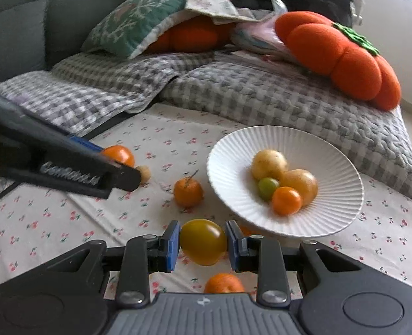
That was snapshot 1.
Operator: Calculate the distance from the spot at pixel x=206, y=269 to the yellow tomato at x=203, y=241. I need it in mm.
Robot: In the real scene, the spot at pixel x=206, y=269 and the yellow tomato at x=203, y=241 are separated by 129 mm, point to point.
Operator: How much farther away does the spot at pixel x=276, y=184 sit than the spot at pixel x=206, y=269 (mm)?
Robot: The additional distance from the camera to the spot at pixel x=276, y=184, beyond the spot at pixel x=206, y=269, is 51 mm.
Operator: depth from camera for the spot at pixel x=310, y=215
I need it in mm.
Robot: The spot at pixel x=310, y=215 sits 268 mm from the camera.
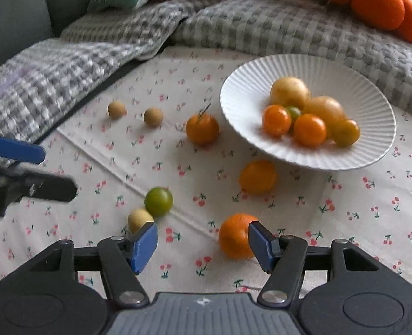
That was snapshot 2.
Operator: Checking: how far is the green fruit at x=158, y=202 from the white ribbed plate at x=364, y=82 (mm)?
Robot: Measured in 3D, the distance from the green fruit at x=158, y=202 to the white ribbed plate at x=364, y=82 is 301 mm.
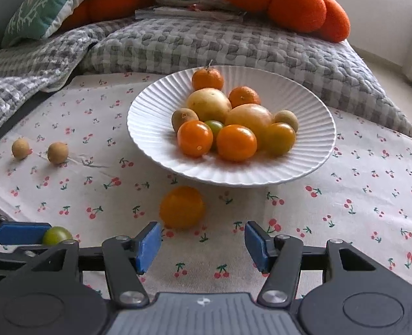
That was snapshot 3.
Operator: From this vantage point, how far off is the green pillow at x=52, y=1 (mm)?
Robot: In camera coordinates, the green pillow at x=52, y=1 has a depth of 362 mm.
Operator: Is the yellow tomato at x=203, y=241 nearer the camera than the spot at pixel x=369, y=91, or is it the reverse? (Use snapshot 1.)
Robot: Between the spot at pixel x=369, y=91 and the yellow tomato at x=203, y=241, the nearer to the camera turns out to be the yellow tomato at x=203, y=241.
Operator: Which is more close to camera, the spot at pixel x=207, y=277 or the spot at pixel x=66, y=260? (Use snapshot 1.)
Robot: Of the spot at pixel x=207, y=277 and the spot at pixel x=66, y=260, the one in front from the camera's view is the spot at pixel x=66, y=260.
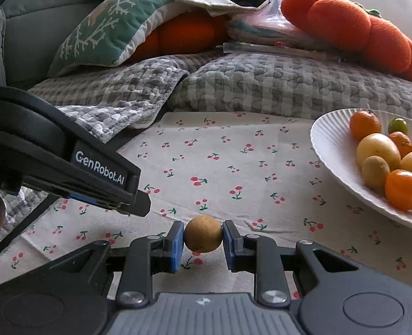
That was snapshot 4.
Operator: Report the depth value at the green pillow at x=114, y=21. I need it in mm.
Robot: The range from the camera to the green pillow at x=114, y=21 is 396 mm.
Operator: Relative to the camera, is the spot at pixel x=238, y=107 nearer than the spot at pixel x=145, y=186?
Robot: no
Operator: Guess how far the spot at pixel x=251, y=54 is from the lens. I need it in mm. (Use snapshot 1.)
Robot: The scene depth at the spot at pixel x=251, y=54 is 603 mm.
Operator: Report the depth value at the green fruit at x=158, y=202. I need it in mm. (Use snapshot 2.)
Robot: Relative to the camera, the green fruit at x=158, y=202 sits at a depth of 223 mm.
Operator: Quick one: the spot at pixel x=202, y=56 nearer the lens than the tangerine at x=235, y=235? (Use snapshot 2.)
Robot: no
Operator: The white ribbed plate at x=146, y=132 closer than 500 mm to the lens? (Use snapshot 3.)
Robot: yes
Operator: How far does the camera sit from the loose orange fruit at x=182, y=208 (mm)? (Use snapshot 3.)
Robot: The loose orange fruit at x=182, y=208 has a depth from the camera of 181 mm.
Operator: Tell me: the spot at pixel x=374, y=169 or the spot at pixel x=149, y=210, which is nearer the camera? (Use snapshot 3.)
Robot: Of the spot at pixel x=374, y=169 and the spot at pixel x=149, y=210, the lower depth value goes to the spot at pixel x=149, y=210.
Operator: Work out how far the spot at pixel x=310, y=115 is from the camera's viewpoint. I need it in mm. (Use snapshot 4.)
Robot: The spot at pixel x=310, y=115 sits 324 mm from the camera.
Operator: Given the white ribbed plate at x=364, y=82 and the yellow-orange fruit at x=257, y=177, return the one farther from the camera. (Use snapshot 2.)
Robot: Of the white ribbed plate at x=364, y=82 and the yellow-orange fruit at x=257, y=177, the more distant from the viewpoint is the white ribbed plate.
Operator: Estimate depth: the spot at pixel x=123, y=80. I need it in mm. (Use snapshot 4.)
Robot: From where the picture was taken, the spot at pixel x=123, y=80 is about 382 mm away.
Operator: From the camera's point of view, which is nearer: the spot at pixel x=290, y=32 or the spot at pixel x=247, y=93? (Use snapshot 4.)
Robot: Looking at the spot at pixel x=290, y=32 and the spot at pixel x=247, y=93, the camera sits closer to the spot at pixel x=247, y=93.
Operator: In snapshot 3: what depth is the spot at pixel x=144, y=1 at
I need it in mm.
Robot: The photo places the spot at pixel x=144, y=1 at a depth of 542 mm.
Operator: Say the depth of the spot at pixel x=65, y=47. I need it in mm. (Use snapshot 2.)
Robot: The estimated depth of the spot at pixel x=65, y=47 from the camera is 465 mm.
